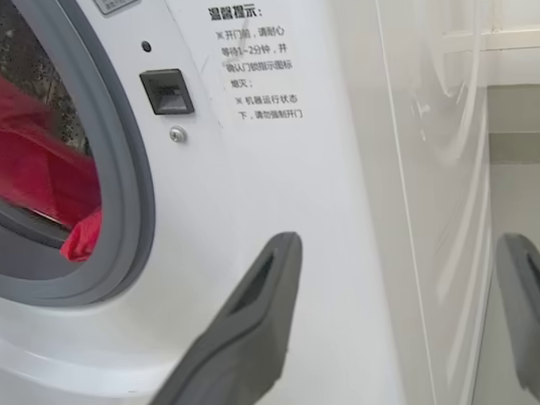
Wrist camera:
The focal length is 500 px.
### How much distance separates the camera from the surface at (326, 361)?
0.285 m

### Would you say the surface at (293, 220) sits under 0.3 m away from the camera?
Yes

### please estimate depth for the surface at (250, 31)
0.185 m

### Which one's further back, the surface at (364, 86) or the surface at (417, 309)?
The surface at (417, 309)

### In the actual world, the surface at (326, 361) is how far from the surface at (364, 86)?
0.164 m

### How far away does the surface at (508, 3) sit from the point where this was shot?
0.846 m

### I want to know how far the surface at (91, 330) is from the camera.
0.420 m

